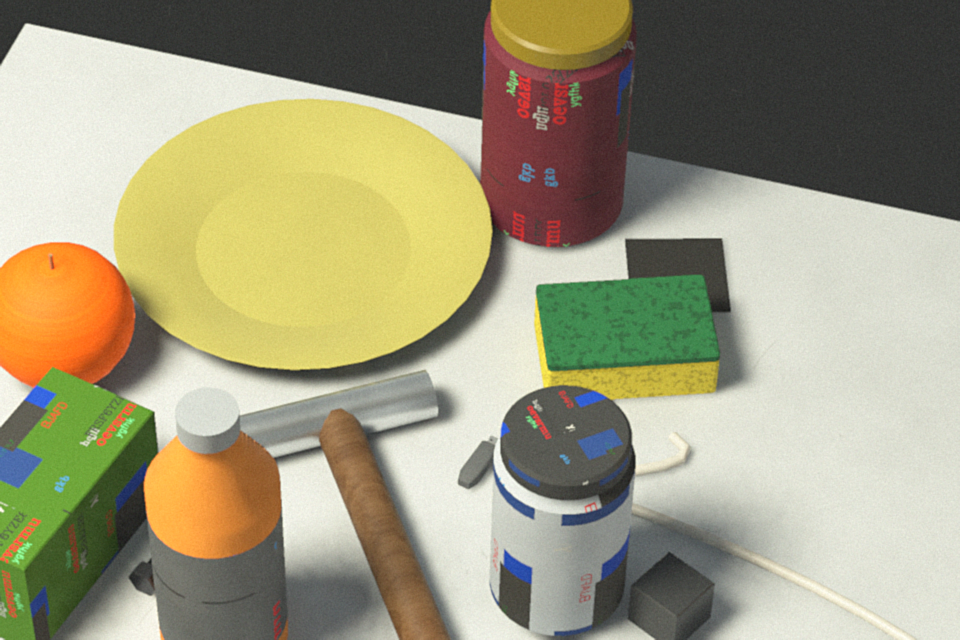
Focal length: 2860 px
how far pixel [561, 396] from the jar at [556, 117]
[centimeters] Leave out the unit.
22
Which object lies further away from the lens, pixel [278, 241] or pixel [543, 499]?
pixel [278, 241]
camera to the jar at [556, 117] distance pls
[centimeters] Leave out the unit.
157
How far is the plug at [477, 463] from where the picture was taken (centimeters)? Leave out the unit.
153
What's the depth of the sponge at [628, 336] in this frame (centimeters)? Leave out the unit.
156
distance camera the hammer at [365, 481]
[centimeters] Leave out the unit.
150
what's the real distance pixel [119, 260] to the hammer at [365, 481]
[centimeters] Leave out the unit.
22
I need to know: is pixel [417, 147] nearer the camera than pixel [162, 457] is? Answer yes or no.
no
